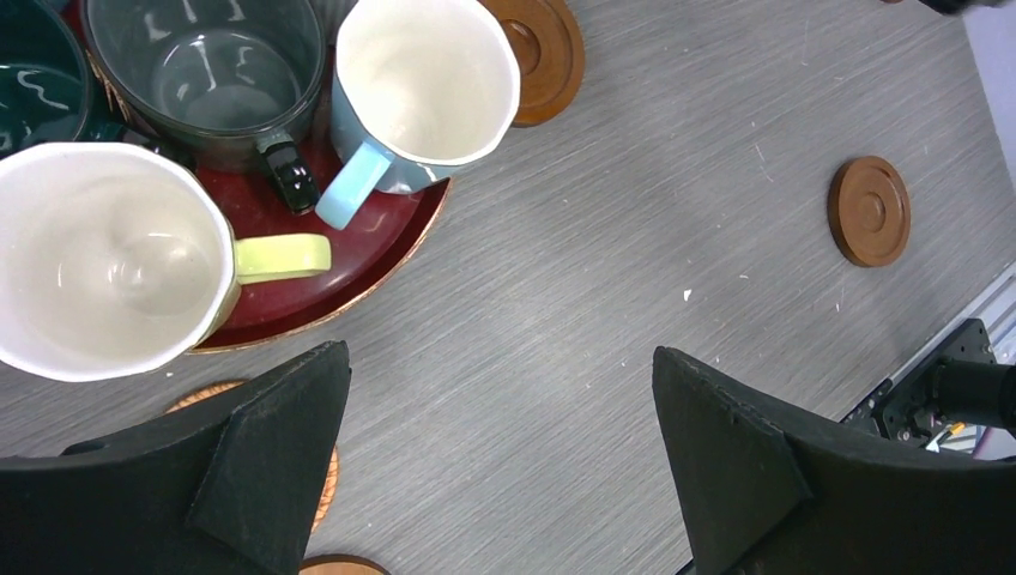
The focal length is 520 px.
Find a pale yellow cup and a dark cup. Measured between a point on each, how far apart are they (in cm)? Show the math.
Pale yellow cup: at (128, 266), depth ≈ 26.3 cm
Dark cup: at (210, 62), depth ≈ 28.4 cm
Gap in the image plane ≈ 11.8 cm
Depth gap = 28.4 - 26.3 = 2.1 cm
Distance = √(gap in the image plane² + depth gap²) = √(11.8² + 2.1²) = 12.0 cm
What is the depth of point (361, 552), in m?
0.318
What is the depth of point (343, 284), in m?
0.314
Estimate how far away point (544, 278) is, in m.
0.373
